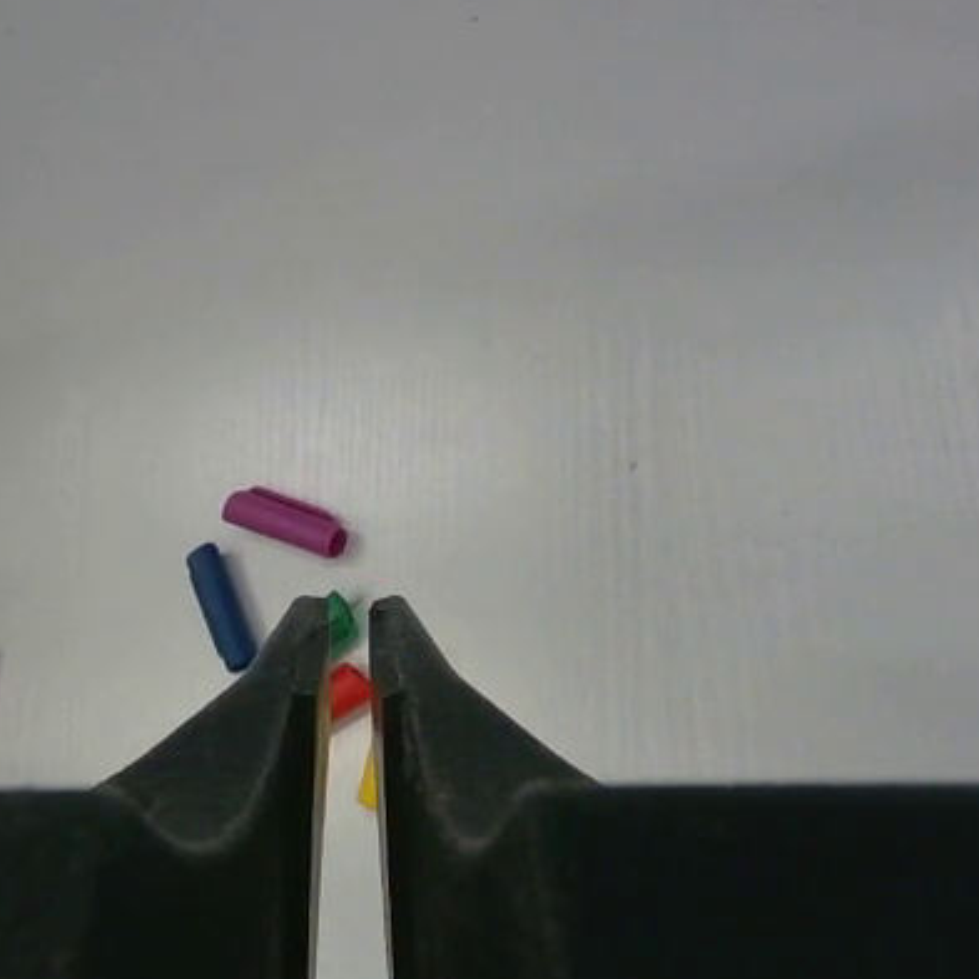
From the hand's current position, the purple cap near column 257, row 509 is to the left.
The fingertips would come level with the purple cap near column 257, row 509 after a forward move of 4.4 inches.
The separation between the fingertips and the red cap near column 352, row 691 measures 5.4 inches.
